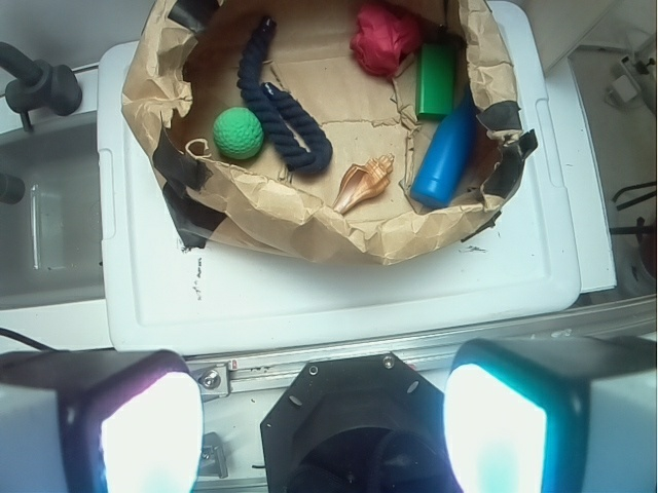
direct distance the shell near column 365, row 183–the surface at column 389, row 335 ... 13.1 centimetres.
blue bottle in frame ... Yes.
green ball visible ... Yes.
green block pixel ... column 437, row 81
